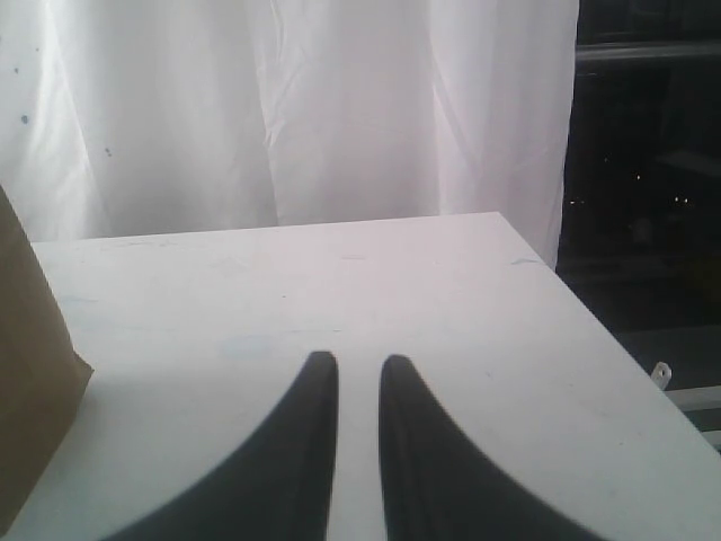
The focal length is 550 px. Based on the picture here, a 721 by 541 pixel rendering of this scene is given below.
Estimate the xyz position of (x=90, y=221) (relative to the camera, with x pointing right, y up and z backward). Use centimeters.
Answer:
(-38.8, 3.5, -80.7)

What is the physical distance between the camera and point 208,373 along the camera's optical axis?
46.3 centimetres

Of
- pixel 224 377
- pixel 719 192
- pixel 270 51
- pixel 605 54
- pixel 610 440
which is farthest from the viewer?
pixel 719 192

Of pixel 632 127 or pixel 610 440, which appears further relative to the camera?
pixel 632 127

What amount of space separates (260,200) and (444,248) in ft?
0.997

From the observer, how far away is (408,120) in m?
0.797

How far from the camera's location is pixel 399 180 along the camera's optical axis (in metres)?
0.833

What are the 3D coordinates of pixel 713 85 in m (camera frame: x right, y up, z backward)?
(0.970, 0.439, -1.535)

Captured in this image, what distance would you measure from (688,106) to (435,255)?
4.260 feet

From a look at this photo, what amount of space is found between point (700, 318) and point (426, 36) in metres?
1.298

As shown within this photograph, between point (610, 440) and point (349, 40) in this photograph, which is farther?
point (349, 40)

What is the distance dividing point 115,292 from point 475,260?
15.72 inches

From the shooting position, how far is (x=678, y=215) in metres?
1.712

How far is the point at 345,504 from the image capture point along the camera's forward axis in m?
0.333

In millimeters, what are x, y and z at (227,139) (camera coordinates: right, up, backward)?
(-186, 149, -781)

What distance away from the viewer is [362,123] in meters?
0.793

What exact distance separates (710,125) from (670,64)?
22.4cm

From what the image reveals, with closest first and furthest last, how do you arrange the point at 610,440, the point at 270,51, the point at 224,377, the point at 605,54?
1. the point at 610,440
2. the point at 224,377
3. the point at 270,51
4. the point at 605,54

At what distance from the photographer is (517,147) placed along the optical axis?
2.751 feet

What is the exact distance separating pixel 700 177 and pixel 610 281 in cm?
39.4

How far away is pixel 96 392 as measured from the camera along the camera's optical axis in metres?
0.448

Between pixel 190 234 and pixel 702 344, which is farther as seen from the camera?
pixel 702 344

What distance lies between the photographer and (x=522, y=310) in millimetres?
522
